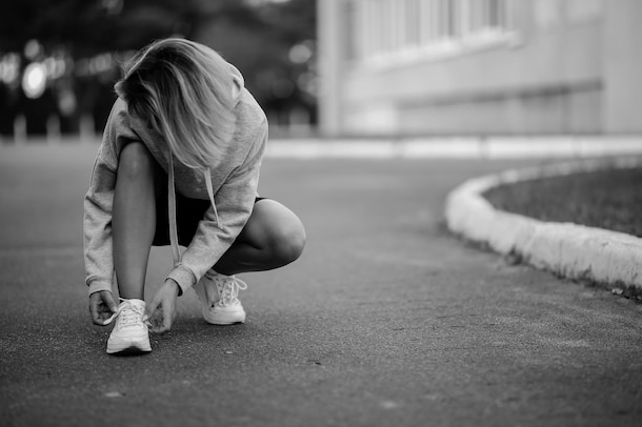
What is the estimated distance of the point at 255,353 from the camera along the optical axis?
339cm

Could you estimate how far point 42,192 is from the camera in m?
12.2

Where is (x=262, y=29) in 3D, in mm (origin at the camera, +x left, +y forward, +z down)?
(3226, 52576, -10141)

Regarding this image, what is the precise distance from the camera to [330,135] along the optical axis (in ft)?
83.2

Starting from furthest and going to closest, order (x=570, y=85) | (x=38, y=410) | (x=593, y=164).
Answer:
(x=570, y=85) → (x=593, y=164) → (x=38, y=410)

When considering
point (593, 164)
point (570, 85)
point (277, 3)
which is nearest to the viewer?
point (593, 164)

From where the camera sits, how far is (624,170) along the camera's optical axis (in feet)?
30.8

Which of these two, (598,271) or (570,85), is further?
(570,85)

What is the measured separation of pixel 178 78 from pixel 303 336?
1.10m

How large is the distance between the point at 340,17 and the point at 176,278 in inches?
1335

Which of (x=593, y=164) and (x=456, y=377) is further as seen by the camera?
(x=593, y=164)

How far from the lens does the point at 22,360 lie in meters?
3.35

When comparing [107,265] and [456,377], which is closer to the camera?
[456,377]

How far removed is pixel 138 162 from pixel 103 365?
2.52 ft

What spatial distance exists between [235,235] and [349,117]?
34.0 m

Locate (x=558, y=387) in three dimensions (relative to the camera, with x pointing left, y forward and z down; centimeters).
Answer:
(-71, 285, 52)

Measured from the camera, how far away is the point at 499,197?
7.74m

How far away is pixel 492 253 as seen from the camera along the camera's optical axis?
6157 mm

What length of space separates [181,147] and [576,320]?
5.78ft

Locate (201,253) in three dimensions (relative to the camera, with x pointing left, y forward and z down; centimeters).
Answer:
(45, 361, 15)

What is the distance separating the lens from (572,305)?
426 cm

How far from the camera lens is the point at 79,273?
18.6 feet

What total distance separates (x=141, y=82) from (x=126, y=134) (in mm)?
206
